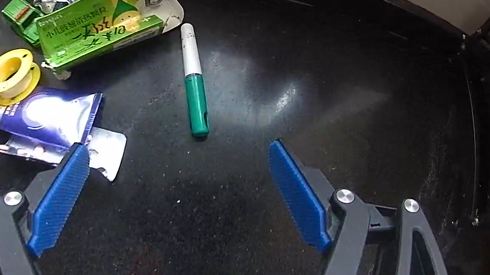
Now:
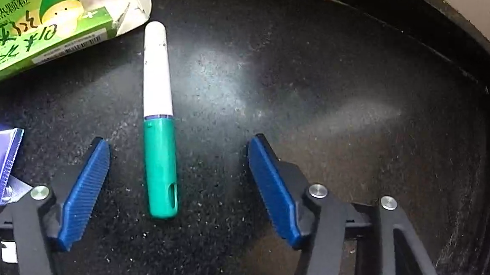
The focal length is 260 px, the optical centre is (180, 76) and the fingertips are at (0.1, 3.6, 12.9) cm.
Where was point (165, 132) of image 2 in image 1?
[198, 82]
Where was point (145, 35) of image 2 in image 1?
[181, 31]
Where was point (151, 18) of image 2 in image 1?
[184, 22]
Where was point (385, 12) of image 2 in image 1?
[342, 7]
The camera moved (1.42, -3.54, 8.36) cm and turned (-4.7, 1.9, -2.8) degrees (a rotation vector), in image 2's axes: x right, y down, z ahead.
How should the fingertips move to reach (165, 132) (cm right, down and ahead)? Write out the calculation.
In image 1: (198, 82)
Lens distortion: small
Without the rotation = (198, 82) rotated by (4.7, -1.9, 2.8) degrees = (190, 61)
Shift in y = 61 - 132 = -71 px
Pixels from centre = 61 - 76 = -15 px
Depth = (focal length * move down - pixels from centre * move ahead) / shift = (260 * (-3.54) - (-15) * 8.36) / (-71) = (-920.4 - (-125.4)) / (-71) = -795 / (-71) = 11.2 cm
Right of the camera = (x - centre x) * depth / focal length = (165 - 180) * 11.2 / 260 = -0.6 cm
Down from the camera = (y - centre y) * depth / focal length = (132 - 76) * 11.2 / 260 = 2.4 cm
Offset = (right, down, depth) - fingertips = (-0.6, 2.4, 11.2) - (0.1, 3.6, 12.9) = (-0.7, -1.2, -1.7) cm
If I closed now, would that point be between the fingertips? maybe
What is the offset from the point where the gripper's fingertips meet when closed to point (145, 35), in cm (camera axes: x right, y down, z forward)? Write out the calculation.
In image 1: (181, 31)
Lens distortion: small
Without the rotation = (181, 31) rotated by (4.7, -1.9, 2.8) degrees = (175, 9)
Shift in x = 175 - 145 = 30 px
Pixels from centre = 175 - 180 = -5 px
Depth = (focal length * move right - pixels from centre * move ahead) / shift = (260 * 1.42 - (-5) * 8.36) / 30 = (369.2 - (-41.8)) / 30 = 411 / 30 = 13.7 cm
Right of the camera = (x - centre x) * depth / focal length = (145 - 180) * 13.7 / 260 = -1.8 cm
Down from the camera = (y - centre y) * depth / focal length = (35 - 76) * 13.7 / 260 = -2.2 cm
Offset = (right, down, depth) - fingertips = (-1.8, -2.2, 13.7) - (0.1, 3.6, 12.9) = (-1.9, -5.8, 0.8) cm
If I closed now, would that point be between the fingertips? no
